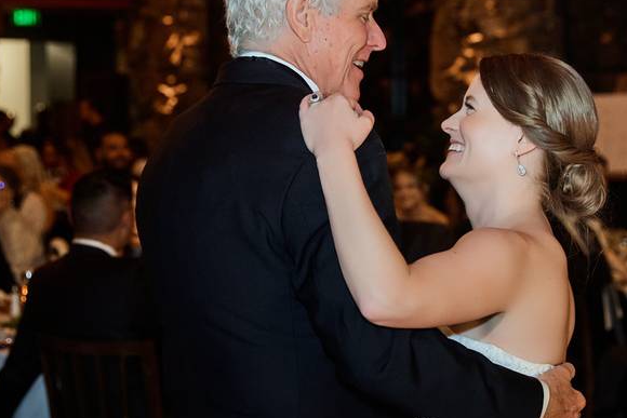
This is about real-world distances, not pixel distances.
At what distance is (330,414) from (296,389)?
0.07 metres

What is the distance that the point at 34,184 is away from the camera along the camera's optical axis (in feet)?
29.2

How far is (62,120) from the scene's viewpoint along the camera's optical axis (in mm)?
14431

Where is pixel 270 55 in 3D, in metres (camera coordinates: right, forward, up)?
(-0.07, 2.05, 0.24)

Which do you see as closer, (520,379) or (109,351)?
(520,379)

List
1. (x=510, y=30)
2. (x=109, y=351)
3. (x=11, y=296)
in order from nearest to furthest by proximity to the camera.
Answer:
(x=109, y=351) < (x=11, y=296) < (x=510, y=30)

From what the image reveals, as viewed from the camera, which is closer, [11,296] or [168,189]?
[168,189]

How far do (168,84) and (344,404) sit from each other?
1138 centimetres

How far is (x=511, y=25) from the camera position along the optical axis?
987 centimetres

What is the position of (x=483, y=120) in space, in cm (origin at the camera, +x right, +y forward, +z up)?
(28, 221, 15)

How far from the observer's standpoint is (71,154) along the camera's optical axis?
39.2 feet

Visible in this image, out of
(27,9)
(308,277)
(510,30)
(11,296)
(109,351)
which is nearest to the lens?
(308,277)

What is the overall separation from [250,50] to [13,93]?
615 inches

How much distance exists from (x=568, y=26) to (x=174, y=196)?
849 cm

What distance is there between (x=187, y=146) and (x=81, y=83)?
487 inches

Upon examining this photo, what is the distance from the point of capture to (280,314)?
1949 mm

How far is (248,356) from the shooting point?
1.95 metres

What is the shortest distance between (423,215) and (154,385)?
250cm

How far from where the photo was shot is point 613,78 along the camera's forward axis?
981 centimetres

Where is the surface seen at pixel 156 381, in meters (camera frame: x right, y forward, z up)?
(-0.45, 3.89, -0.50)

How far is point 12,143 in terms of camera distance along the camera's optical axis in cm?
1183

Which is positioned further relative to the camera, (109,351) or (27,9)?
(27,9)

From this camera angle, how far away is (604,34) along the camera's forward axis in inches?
389
